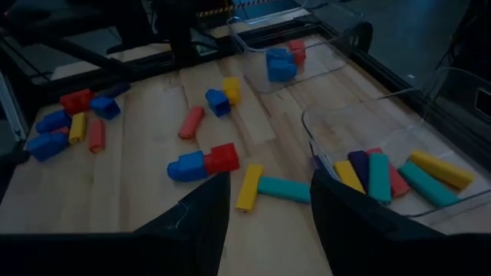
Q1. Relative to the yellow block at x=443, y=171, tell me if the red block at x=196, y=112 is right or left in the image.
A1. left

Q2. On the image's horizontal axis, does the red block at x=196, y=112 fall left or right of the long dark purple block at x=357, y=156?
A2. left

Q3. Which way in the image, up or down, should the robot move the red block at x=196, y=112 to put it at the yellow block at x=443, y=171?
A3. down

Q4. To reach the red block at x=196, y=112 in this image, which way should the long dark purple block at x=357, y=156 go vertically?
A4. up

